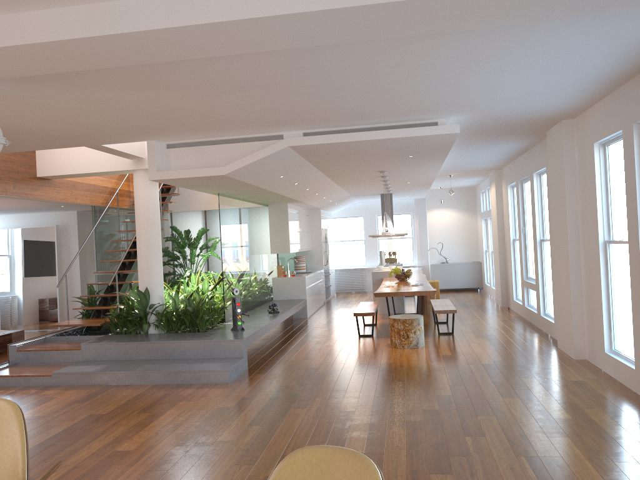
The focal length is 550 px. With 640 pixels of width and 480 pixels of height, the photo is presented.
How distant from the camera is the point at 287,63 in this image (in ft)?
12.4

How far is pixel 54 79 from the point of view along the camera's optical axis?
152 inches

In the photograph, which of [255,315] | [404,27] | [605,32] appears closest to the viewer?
[404,27]

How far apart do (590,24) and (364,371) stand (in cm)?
415

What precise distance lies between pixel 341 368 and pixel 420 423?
2.10 meters

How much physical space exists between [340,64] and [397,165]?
427 cm

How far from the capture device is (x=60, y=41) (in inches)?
117

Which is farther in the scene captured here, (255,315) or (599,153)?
(255,315)

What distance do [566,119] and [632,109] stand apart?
155 cm

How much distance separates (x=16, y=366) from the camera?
270 inches

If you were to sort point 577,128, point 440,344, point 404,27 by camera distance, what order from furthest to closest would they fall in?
1. point 440,344
2. point 577,128
3. point 404,27

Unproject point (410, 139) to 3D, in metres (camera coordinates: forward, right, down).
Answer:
(5.92, 0.97, -1.08)

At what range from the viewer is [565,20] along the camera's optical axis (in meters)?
3.26

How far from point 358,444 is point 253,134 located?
354cm

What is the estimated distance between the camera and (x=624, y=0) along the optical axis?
111 inches

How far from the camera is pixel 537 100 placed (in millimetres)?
5258

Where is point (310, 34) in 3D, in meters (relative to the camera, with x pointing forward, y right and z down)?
(3.06, -0.05, -1.13)

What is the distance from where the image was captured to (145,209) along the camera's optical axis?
744cm

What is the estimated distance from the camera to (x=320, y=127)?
594 cm

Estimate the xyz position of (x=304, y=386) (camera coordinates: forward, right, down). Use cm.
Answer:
(570, -16, 151)

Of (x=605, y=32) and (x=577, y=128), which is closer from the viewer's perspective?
(x=605, y=32)

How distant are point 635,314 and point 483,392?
1.49m

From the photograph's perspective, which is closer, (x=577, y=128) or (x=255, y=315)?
(x=577, y=128)
